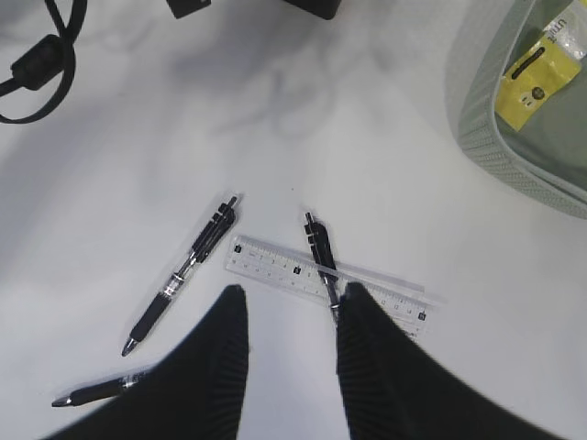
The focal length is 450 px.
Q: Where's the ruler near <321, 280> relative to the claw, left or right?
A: In this image, the ruler near <321, 280> sits on the gripper's right.
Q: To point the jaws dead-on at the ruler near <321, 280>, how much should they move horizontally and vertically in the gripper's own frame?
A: To center the ruler near <321, 280> on the tool axis, the gripper moves 3cm right and 13cm down.
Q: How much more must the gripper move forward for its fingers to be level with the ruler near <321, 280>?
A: Moving straight along its axis, the tool tip reaches the level of the ruler near <321, 280> after 20cm.
